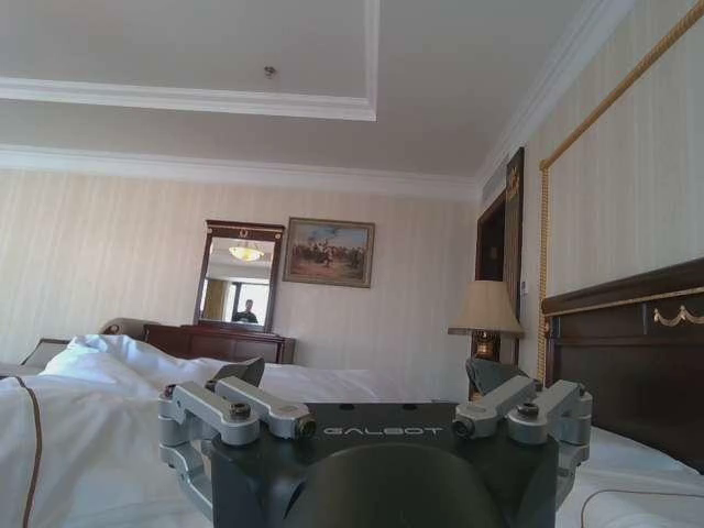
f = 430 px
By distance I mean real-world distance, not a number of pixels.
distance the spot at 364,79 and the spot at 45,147 Close to 332.2 cm.
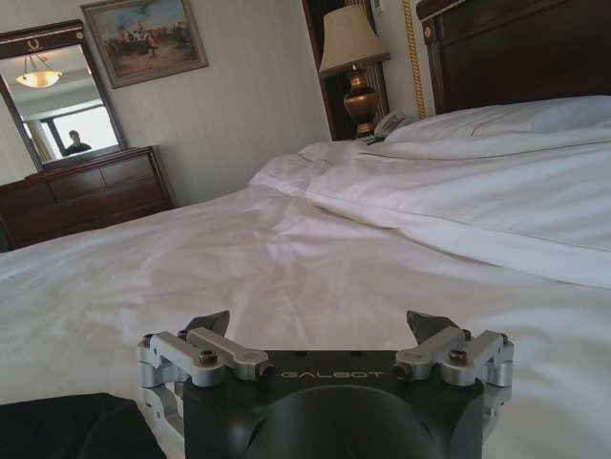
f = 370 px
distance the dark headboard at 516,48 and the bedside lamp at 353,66 Close to 99.4 cm.
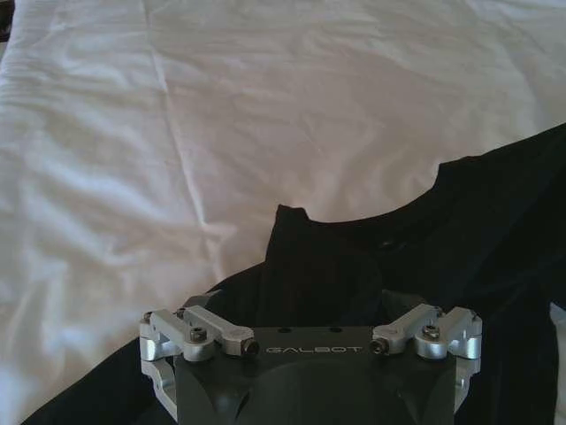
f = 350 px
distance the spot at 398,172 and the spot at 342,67 Close to 25.5 cm.
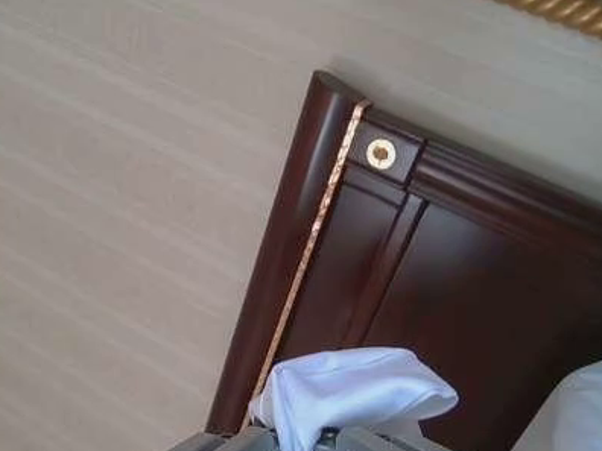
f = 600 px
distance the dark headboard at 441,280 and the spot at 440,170 Close to 9.4 cm.
